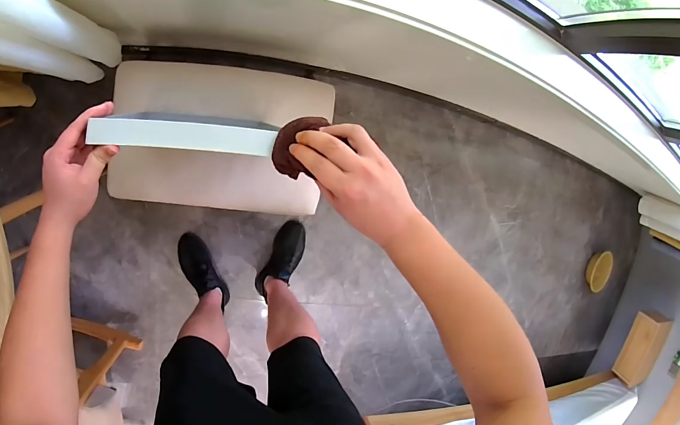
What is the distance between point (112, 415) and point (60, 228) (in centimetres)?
82.4

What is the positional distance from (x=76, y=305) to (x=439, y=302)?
1.340 meters

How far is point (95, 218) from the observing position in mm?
1027

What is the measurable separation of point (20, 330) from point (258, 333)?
103.5cm

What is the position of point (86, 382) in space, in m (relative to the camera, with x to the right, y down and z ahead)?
(-0.714, 0.490, 0.767)

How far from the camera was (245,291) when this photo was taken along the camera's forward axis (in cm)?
120.5

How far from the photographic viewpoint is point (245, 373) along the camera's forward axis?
1.297 metres

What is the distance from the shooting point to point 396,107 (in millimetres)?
1261

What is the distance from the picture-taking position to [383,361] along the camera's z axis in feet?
4.898

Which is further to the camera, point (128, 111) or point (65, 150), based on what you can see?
point (128, 111)

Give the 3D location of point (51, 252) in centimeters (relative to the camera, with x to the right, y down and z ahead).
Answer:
(-31.1, 3.8, 30.0)

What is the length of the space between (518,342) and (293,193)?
562 millimetres

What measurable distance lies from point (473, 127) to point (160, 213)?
1.190 m

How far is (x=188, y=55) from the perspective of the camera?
96.3 centimetres

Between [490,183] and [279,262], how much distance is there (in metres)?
0.924

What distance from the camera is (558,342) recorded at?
1895 mm

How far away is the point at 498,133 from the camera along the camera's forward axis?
138.1cm

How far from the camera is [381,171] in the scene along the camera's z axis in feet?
1.234

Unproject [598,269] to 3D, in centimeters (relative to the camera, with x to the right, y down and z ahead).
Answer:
(158.1, 28.4, 173.9)
